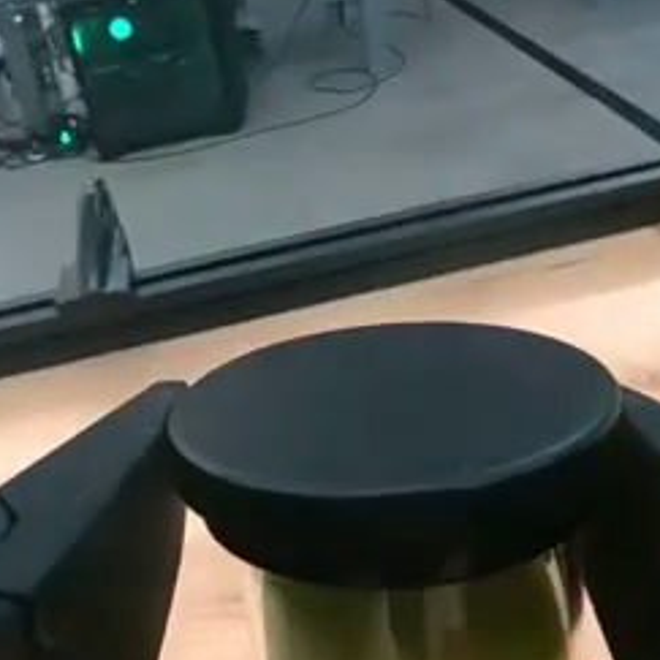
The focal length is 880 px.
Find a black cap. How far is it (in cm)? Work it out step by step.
Location: (387, 444)
Endpoints: (175, 454), (590, 454)
Apparent size = 590 - 175 = 415 px
Physical size ≈ 3.9 cm
Depth = focal length × physical size / apparent size = 880 × 3.9 / 415 = 8.3 cm
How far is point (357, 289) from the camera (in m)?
0.319
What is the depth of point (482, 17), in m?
3.392
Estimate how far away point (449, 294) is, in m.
0.310
